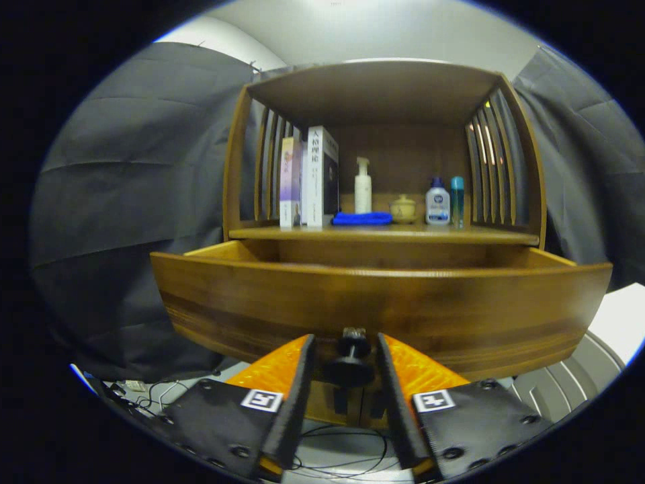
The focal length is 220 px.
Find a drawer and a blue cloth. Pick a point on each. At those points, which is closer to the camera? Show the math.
Drawer: pixel (490, 306), depth ≈ 13.0 cm
Blue cloth: pixel (377, 217), depth ≈ 49.3 cm
Depths: 13.0 < 49.3
Closer to the camera: drawer
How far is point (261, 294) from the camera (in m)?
0.161
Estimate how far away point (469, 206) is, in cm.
58.2
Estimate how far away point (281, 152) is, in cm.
49.6
